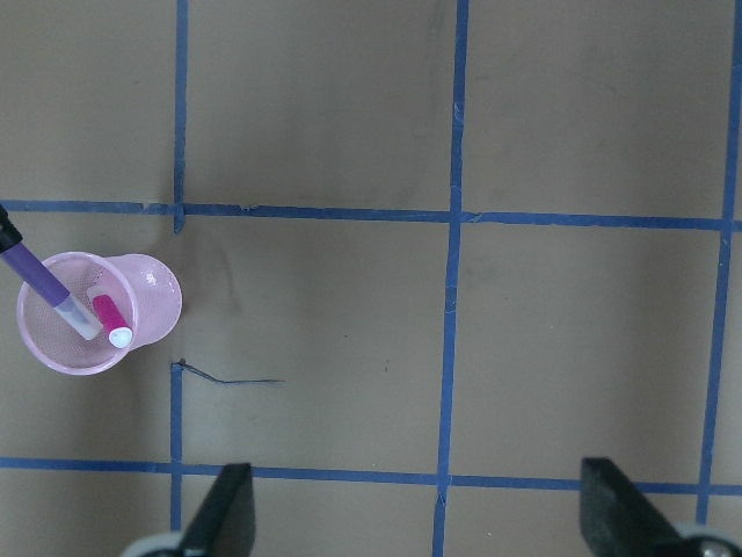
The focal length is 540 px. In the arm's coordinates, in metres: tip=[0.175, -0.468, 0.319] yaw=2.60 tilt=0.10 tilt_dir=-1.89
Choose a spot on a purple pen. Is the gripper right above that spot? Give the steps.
Purple pen: at (14, 252)
Spot straight below the gripper: (396, 338)
Error right in the image ≈ -0.243 m
Error up in the image ≈ 0.077 m
Image right, in the arm's axes = (cos(yaw), sin(yaw)) = (cos(2.60), sin(2.60)) = (-0.857, 0.516)
Image up, in the arm's axes = (-sin(yaw), cos(yaw)) = (-0.516, -0.857)
Move = error right * image right + error up * image up = -0.243 * (-0.857, 0.516) + 0.077 * (-0.516, -0.857) = (0.169, -0.191) m
Target = tip + move = (0.175, -0.468) + (0.169, -0.191) = (0.344, -0.659) m
Length of the move = sqrt(0.169^2 + (-0.191)^2) = 0.255 m
Lined up (within 0.02 m)? 0.255 >= 0.02, so no
